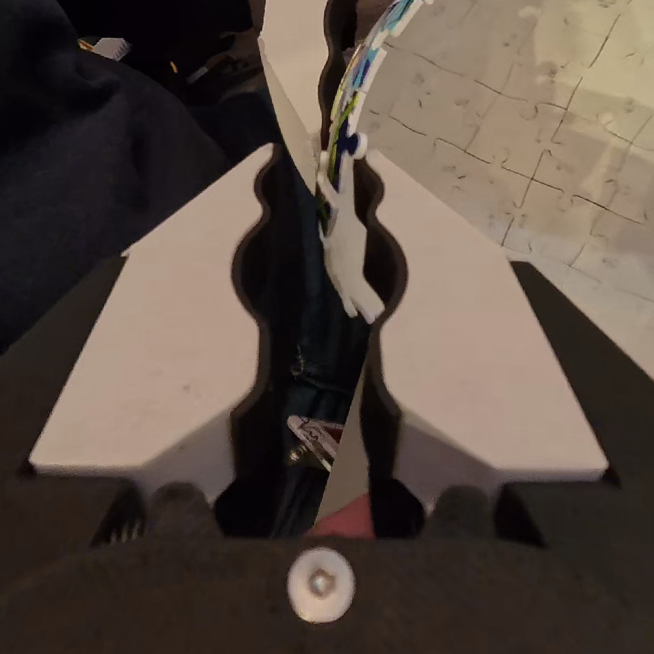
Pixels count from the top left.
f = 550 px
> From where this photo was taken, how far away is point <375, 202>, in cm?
About 10.8 centimetres.
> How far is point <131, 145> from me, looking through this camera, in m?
I'd estimate 0.251 metres.
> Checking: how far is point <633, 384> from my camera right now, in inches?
Its depth is about 3.1 inches.
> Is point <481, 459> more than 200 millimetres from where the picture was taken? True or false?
False.
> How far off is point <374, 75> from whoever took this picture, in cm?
Point <374, 75> sits about 12.4 centimetres away.
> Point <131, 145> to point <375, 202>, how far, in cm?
Estimated: 18.8 centimetres.
